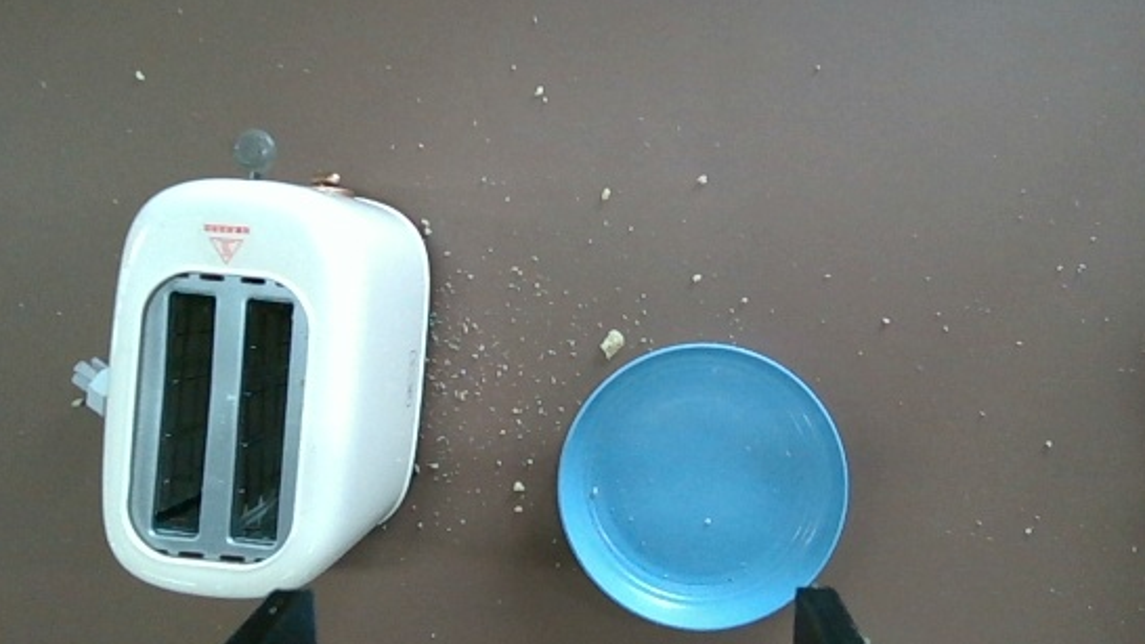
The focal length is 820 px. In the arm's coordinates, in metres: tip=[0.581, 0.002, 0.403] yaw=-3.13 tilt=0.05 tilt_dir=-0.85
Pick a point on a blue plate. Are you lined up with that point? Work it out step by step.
Blue plate: pixel (701, 462)
Going straight down, the gripper lands at: (614, 358)
Error right in the picture ≈ 0.059 m
Error up in the picture ≈ -0.074 m
Picture right, in the arm's axes = (cos(yaw), sin(yaw)) = (cos(-3.13), sin(-3.13)) = (-1.000, -0.012)
Picture up, in the arm's axes = (-sin(yaw), cos(yaw)) = (0.012, -1.000)
Move = error right * picture right + error up * picture up = 0.059 * (-1.000, -0.012) + (-0.074) * (0.012, -1.000) = (-0.060, 0.073) m
Goal = tip + move = (0.581, 0.002) + (-0.060, 0.073) = (0.521, 0.075) m
Length of the move = sqrt((-0.060)^2 + 0.073^2) = 0.094 m
Lined up (within 0.02 m)? 0.094 >= 0.02, so no
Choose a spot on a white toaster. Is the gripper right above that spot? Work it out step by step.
White toaster: pixel (263, 372)
Going straight down, the gripper lands at: (614, 358)
Error right in the picture ≈ -0.187 m
Error up in the picture ≈ 0.012 m
Picture right, in the arm's axes = (cos(yaw), sin(yaw)) = (cos(-3.13), sin(-3.13)) = (-1.000, -0.012)
Picture up, in the arm's axes = (-sin(yaw), cos(yaw)) = (0.012, -1.000)
Move = error right * picture right + error up * picture up = -0.187 * (-1.000, -0.012) + 0.012 * (0.012, -1.000) = (0.187, -0.010) m
Goal = tip + move = (0.581, 0.002) + (0.187, -0.010) = (0.768, -0.008) m
Length of the move = sqrt(0.187^2 + (-0.010)^2) = 0.187 m
Lined up (within 0.02 m)? 0.187 >= 0.02, so no
